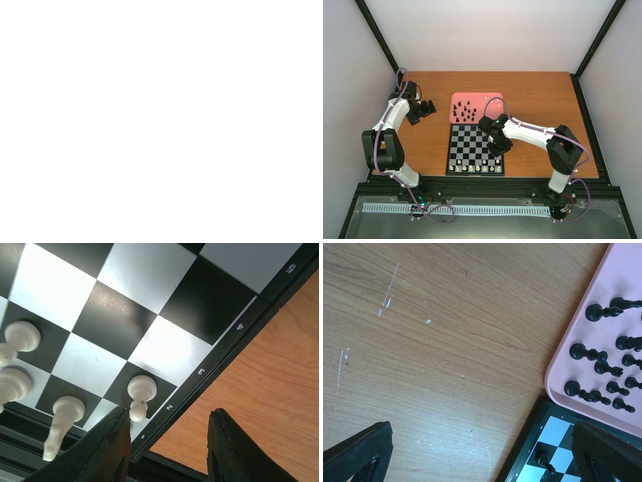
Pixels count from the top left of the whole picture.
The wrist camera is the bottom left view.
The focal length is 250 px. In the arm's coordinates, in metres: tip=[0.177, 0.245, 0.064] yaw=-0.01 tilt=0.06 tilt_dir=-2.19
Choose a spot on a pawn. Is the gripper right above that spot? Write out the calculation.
Pawn: at (140, 394)
Where the gripper would land: (174, 364)
Gap right in the image ≈ -0.017 m
Gap up in the image ≈ -0.013 m
Image right, in the arm's axes = (cos(yaw), sin(yaw)) = (cos(-0.01), sin(-0.01)) = (1.000, -0.010)
Image up, in the arm's axes = (-sin(yaw), cos(yaw)) = (0.010, 1.000)
Move = gap right · image right + gap up · image up = -0.017 · (1.000, -0.010) + (-0.013) · (0.010, 1.000) = (-0.017, -0.013) m
Goal = tip + move = (0.177, 0.245) + (-0.017, -0.013) = (0.160, 0.232) m
Length of the move = √((-0.017)² + (-0.013)²) = 0.021 m
Lined up (within 0.02 m)? 0.021 ≥ 0.02, so no
